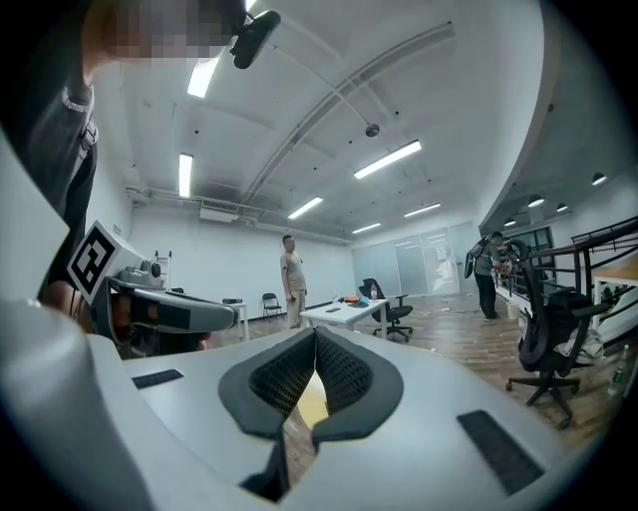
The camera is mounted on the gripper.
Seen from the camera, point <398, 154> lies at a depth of 193 centimetres.
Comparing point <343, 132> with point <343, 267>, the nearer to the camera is point <343, 132>.
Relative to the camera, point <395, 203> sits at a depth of 534 centimetres.
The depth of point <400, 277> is 557 centimetres.
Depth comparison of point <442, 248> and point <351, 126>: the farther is point <442, 248>.
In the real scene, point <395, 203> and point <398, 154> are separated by 388 centimetres, point to point.
